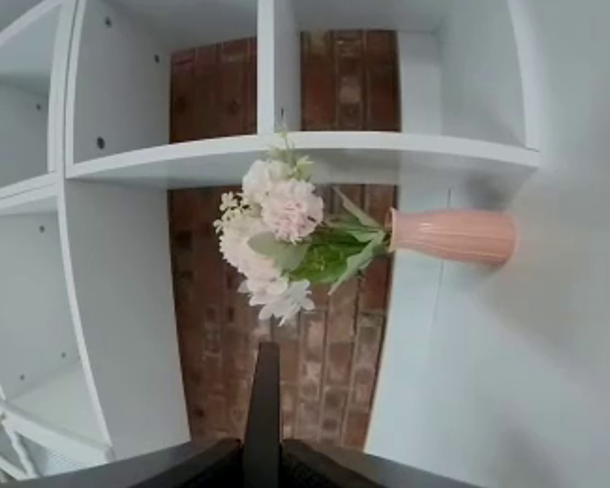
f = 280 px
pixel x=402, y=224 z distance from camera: 11.4 inches.
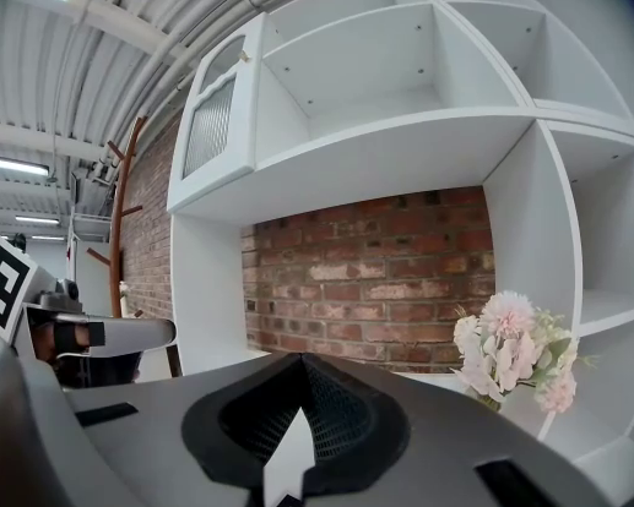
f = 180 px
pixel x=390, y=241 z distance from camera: 19.1 inches.
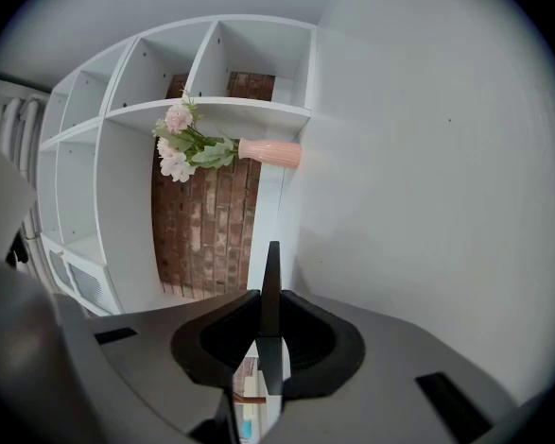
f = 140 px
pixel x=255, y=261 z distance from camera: 21.5 inches.
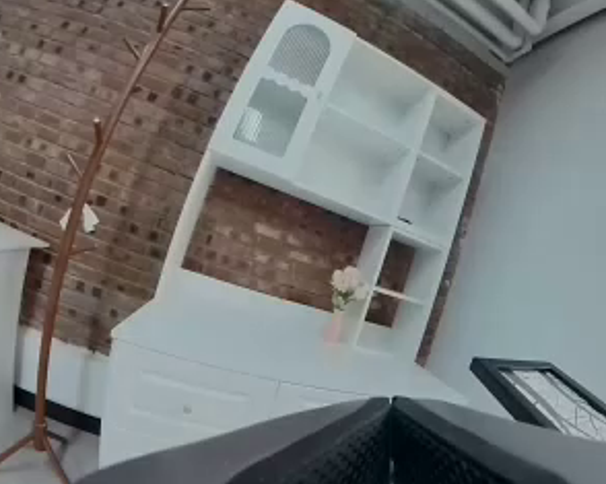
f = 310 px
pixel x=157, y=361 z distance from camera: 26.8 inches.
